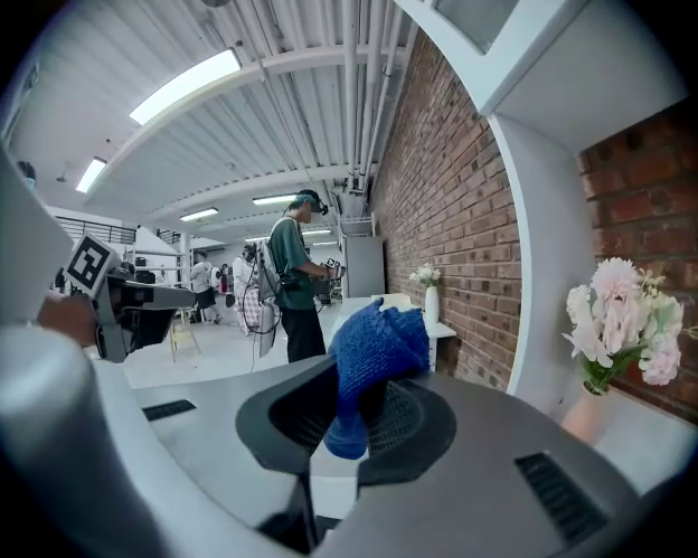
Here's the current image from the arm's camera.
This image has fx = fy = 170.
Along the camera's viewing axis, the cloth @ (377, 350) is 7 cm out.
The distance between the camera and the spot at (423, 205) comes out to 100 cm.
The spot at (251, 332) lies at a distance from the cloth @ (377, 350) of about 340 cm.
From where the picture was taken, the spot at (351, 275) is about 219 cm away.
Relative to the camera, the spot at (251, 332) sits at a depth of 280 cm.
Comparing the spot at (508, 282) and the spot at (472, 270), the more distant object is the spot at (472, 270).
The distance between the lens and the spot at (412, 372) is 7 cm.
